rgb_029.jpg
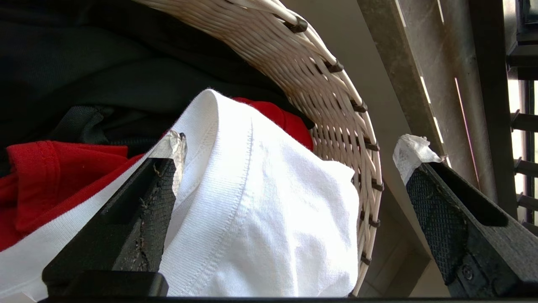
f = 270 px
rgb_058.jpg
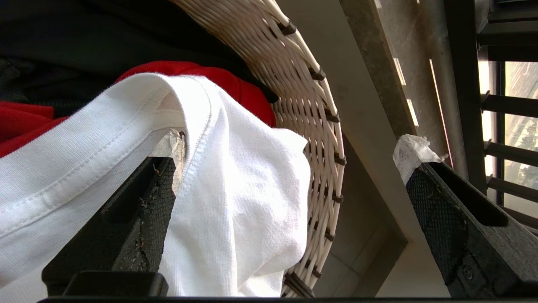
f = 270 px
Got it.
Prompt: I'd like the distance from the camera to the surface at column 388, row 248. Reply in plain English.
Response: The surface at column 388, row 248 sits 112.6 cm from the camera.

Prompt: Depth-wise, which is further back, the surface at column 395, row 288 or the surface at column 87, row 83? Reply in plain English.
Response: Looking at the surface at column 395, row 288 and the surface at column 87, row 83, the one further back is the surface at column 395, row 288.

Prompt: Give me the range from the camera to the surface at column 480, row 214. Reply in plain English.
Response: The surface at column 480, row 214 sits 7.8 cm from the camera.

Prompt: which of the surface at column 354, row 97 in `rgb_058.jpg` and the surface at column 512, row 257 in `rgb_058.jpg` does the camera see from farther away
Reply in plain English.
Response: Of the surface at column 354, row 97 in `rgb_058.jpg` and the surface at column 512, row 257 in `rgb_058.jpg`, the one farther from the camera is the surface at column 354, row 97 in `rgb_058.jpg`.

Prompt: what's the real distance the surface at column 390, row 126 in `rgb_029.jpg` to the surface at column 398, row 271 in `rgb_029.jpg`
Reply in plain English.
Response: The surface at column 390, row 126 in `rgb_029.jpg` and the surface at column 398, row 271 in `rgb_029.jpg` sit about 83.9 cm from each other.

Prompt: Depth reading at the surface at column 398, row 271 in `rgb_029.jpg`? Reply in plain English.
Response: The surface at column 398, row 271 in `rgb_029.jpg` has a depth from the camera of 108.2 cm.

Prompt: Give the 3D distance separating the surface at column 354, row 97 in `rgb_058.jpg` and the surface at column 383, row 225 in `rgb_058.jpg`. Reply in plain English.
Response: The 3D distance between the surface at column 354, row 97 in `rgb_058.jpg` and the surface at column 383, row 225 in `rgb_058.jpg` comes to 70.6 cm.

